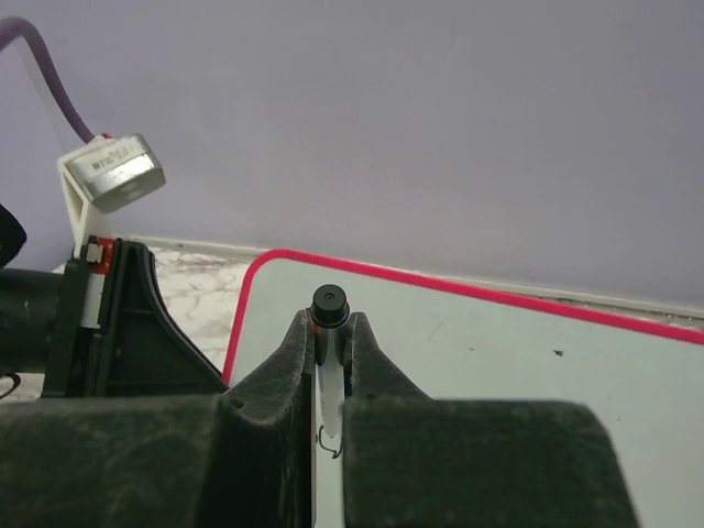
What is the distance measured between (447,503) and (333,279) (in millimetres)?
226

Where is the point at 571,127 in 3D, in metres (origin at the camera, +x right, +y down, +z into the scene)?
(0.252, -0.164, 0.498)

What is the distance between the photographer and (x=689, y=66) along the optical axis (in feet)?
1.425

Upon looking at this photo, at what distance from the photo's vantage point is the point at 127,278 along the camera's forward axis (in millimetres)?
232

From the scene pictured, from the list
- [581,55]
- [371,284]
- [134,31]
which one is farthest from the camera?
[134,31]

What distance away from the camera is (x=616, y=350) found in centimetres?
20.5

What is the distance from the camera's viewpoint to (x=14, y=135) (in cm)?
66.0

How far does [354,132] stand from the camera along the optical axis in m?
0.581

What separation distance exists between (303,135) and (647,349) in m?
0.507

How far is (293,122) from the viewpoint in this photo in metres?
0.598

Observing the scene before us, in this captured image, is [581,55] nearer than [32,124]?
Yes

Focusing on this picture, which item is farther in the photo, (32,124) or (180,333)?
(32,124)

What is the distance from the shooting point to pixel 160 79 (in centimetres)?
61.9

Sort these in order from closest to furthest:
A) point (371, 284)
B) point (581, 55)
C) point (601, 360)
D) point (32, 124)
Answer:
point (601, 360)
point (371, 284)
point (581, 55)
point (32, 124)

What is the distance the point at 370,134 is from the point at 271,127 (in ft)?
0.478

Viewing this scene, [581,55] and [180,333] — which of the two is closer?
[180,333]

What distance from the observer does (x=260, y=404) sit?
0.239 feet

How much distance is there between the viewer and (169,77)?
0.612 metres

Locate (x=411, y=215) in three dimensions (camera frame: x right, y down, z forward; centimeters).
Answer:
(8.1, -7.6, 62.4)

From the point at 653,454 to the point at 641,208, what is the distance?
425 mm

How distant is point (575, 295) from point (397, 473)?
0.650 m

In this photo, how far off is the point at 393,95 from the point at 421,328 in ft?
1.291

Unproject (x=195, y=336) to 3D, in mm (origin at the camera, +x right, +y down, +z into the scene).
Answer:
(-208, 89, 559)
